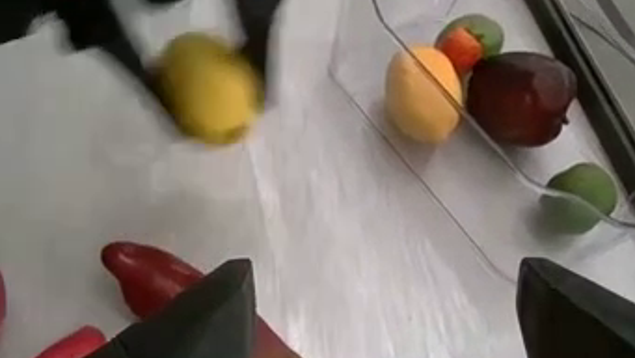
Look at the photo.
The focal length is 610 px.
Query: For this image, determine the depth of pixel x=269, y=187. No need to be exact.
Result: Approximately 39 centimetres.
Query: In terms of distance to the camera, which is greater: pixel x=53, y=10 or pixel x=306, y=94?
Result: Pixel x=306, y=94.
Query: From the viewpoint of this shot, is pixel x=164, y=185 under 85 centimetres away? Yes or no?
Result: Yes.
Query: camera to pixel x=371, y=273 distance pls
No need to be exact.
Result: Approximately 38 centimetres.
